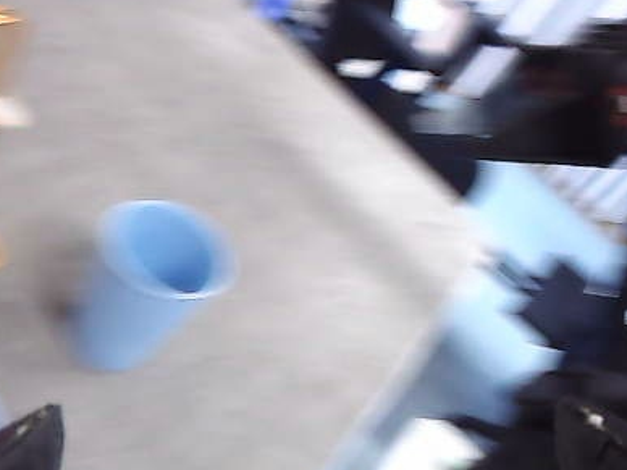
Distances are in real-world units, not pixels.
The point at x=231, y=338 and the point at x=168, y=444 sit about 12.2 cm from each other.
From the camera's viewpoint, the farther of the point at x=168, y=444 and the point at x=254, y=349 is the point at x=254, y=349.
From where the picture was taken, the point at x=231, y=338 is about 60.4 cm away.
The point at x=393, y=170 is at a depth of 95.4 cm.
The estimated depth of the point at x=52, y=289 from the camera is 53.9 cm.
Out of the point at x=96, y=370 and the point at x=243, y=5, the one further from the camera is the point at x=243, y=5.
